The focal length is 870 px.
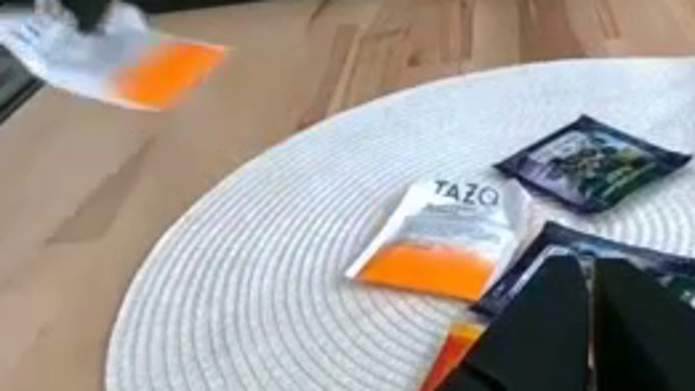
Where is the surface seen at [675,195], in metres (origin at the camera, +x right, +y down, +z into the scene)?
(0.151, 0.000, 0.379)

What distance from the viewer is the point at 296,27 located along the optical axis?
68.9 cm

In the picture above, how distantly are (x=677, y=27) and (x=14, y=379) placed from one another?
0.43 metres

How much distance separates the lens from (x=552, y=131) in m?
0.46

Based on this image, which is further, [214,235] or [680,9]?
[680,9]

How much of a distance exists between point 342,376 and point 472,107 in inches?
8.69

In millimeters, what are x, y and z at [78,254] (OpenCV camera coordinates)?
(-128, 28, 455)

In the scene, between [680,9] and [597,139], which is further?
[680,9]

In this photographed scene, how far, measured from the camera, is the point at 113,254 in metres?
0.45

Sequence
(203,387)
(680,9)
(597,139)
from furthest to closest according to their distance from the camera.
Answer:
1. (680,9)
2. (597,139)
3. (203,387)

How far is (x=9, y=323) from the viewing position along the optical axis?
0.41 m

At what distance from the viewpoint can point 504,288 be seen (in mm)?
347

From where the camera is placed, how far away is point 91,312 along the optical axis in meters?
0.41

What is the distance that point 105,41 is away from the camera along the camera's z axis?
0.40 meters

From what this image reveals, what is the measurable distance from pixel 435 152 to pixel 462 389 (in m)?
0.40

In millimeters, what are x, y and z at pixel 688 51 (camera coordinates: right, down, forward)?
(214, -90, 511)

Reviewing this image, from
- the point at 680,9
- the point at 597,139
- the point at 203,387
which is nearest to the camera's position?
the point at 203,387

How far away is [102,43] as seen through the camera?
0.40m

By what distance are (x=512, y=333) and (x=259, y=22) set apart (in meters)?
0.66

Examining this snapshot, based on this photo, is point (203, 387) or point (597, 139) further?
point (597, 139)

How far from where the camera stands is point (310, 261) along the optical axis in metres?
0.40

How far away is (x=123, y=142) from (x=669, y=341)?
51.3 cm

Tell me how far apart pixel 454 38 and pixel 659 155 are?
23.0 centimetres
